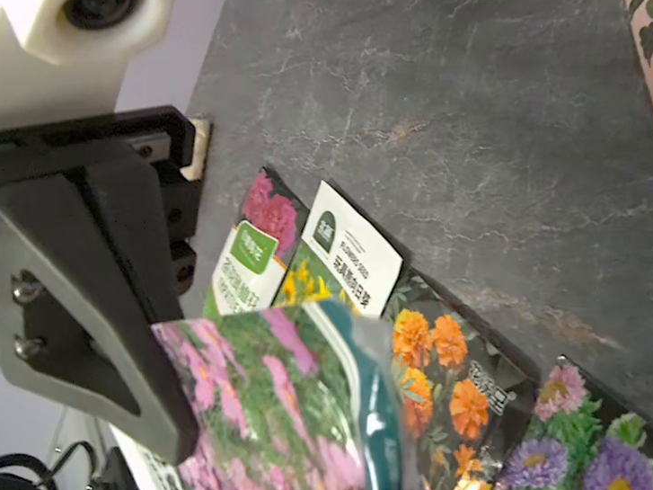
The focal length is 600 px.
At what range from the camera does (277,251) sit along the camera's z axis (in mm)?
455

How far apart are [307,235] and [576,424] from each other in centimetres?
23.2

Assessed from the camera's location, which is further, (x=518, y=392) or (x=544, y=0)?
(x=544, y=0)

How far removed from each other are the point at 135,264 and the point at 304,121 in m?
0.307

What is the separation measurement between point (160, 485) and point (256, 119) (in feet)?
1.318

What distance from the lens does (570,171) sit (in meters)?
0.258

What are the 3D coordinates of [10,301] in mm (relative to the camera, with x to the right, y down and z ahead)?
(-82, 13, 167)

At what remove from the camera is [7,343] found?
168 millimetres

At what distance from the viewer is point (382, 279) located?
1.133ft

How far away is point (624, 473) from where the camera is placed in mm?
215

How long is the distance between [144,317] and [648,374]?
175 mm

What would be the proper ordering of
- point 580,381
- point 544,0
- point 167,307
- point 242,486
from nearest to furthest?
point 242,486, point 167,307, point 580,381, point 544,0

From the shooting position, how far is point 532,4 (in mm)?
295

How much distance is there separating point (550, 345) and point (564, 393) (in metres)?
0.019

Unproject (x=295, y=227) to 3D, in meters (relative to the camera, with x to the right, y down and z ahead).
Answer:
(-0.020, -0.013, 0.438)

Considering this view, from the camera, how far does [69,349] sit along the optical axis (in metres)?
0.171

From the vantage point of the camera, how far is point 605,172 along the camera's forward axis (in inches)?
9.58

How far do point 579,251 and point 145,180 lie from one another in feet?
0.568

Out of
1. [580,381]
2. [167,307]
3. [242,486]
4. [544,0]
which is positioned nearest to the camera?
[242,486]

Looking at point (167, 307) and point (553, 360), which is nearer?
point (167, 307)

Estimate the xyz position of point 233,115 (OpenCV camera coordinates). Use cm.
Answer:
(-8.7, -11.8, 58.3)

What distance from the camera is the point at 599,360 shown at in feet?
0.761
